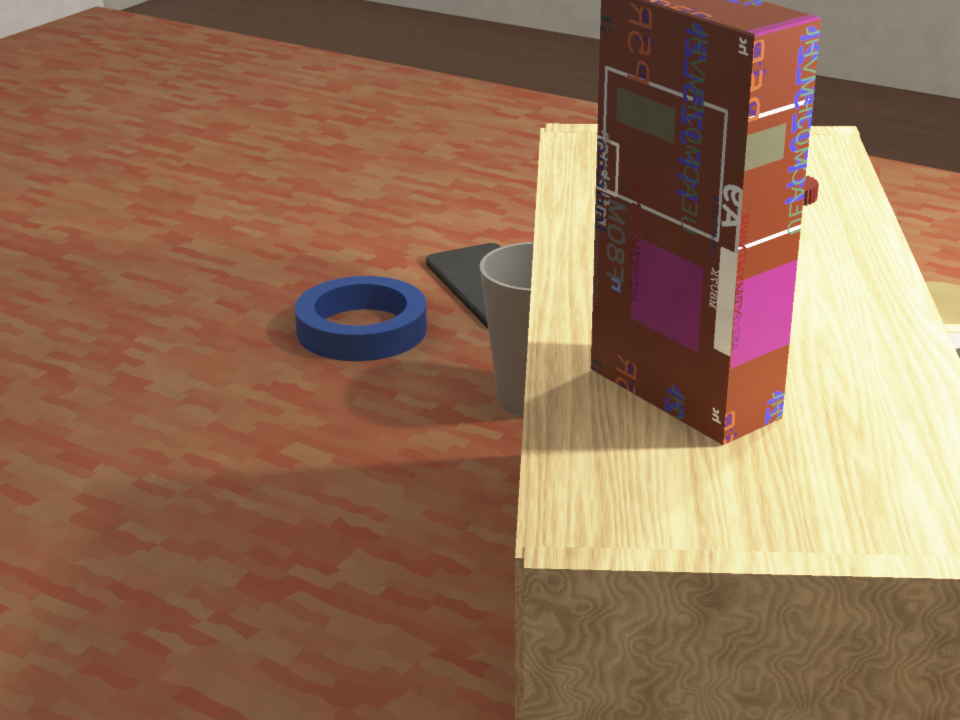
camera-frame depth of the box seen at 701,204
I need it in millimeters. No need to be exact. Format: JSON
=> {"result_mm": 618}
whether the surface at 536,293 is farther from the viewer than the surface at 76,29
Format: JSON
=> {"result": false}
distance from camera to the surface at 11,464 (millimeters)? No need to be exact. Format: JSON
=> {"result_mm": 1109}
